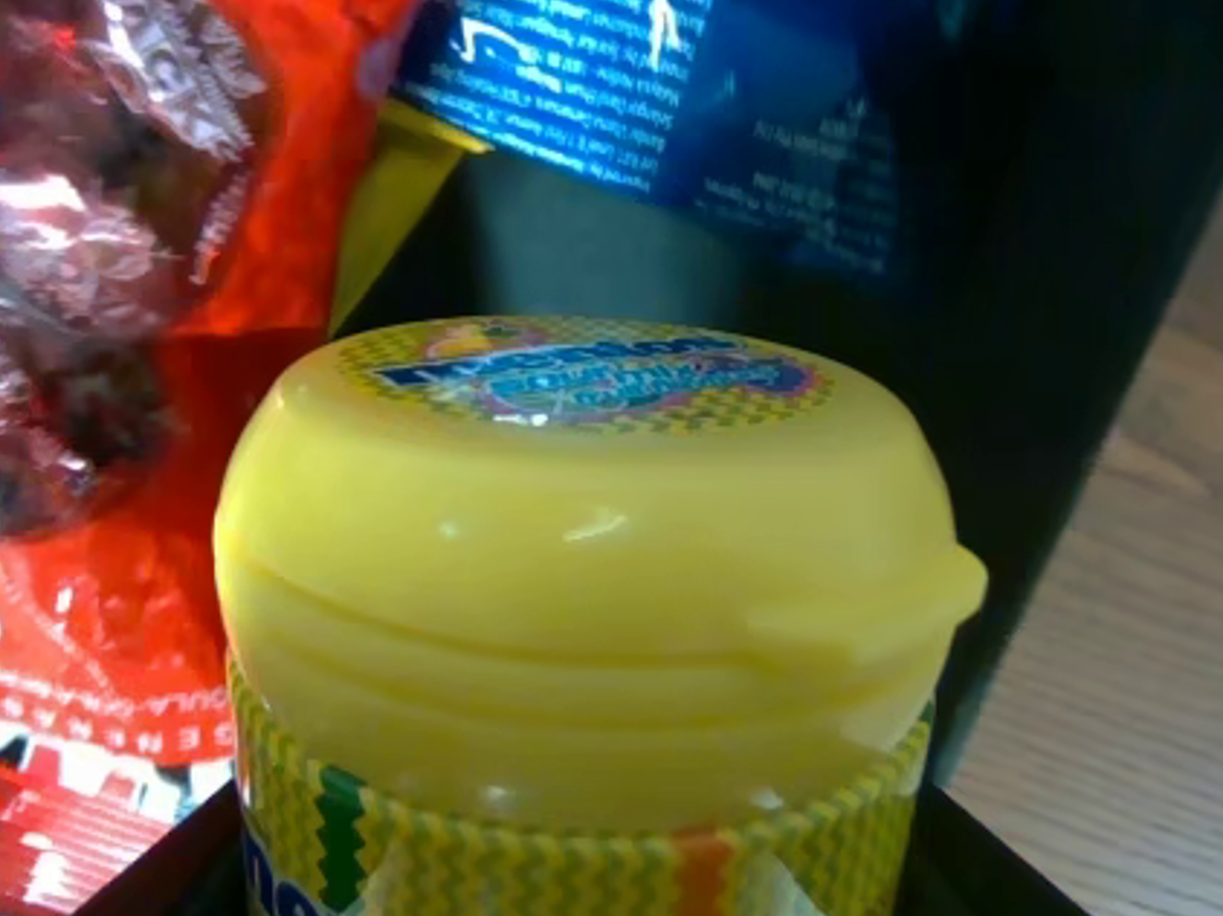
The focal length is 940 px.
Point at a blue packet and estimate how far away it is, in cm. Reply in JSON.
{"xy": [778, 102], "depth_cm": 12.7}
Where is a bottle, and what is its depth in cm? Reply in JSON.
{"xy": [598, 578], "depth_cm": 5.8}
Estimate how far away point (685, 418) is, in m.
0.071
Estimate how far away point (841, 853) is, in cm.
6.6
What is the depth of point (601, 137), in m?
0.132
